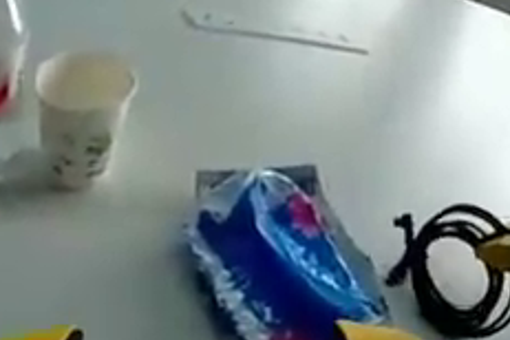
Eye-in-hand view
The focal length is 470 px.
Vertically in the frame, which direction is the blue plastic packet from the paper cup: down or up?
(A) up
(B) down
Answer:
B
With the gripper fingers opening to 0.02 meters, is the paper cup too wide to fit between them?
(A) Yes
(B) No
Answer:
A
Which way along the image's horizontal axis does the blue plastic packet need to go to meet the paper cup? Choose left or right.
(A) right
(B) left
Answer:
B
